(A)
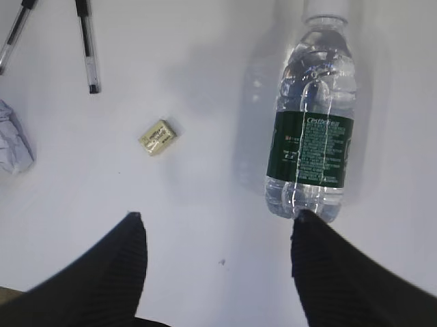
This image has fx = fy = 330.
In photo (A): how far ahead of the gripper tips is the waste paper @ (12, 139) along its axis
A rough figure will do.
0.24 m.
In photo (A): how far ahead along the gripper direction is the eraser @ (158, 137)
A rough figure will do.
0.20 m.
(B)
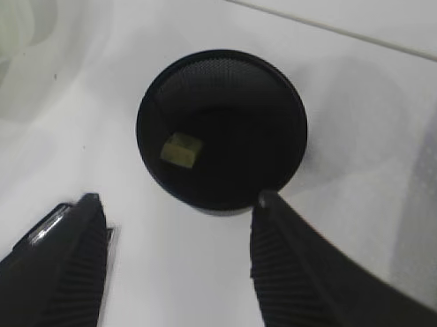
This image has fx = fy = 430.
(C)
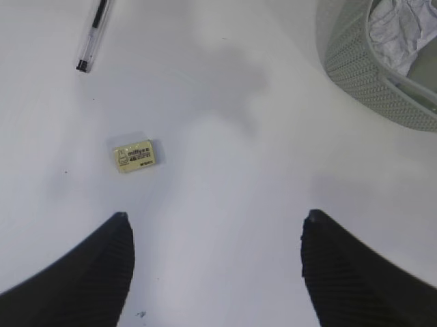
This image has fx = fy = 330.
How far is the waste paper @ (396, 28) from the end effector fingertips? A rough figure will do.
0.27 m.
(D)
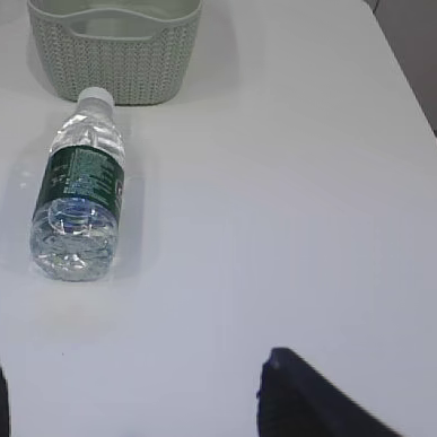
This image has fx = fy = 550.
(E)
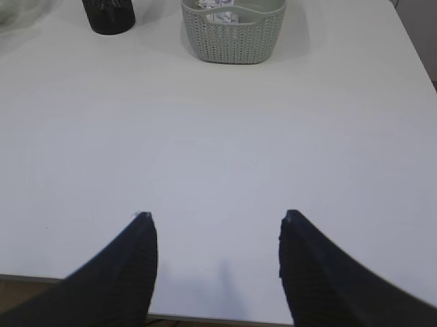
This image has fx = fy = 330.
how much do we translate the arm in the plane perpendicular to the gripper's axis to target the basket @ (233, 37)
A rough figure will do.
0.03 m right and 0.02 m up.
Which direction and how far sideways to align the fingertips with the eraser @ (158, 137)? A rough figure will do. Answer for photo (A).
0.05 m left.
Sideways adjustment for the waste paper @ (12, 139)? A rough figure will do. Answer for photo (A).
0.21 m left.
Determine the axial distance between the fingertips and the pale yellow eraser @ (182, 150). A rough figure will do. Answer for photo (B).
0.14 m.
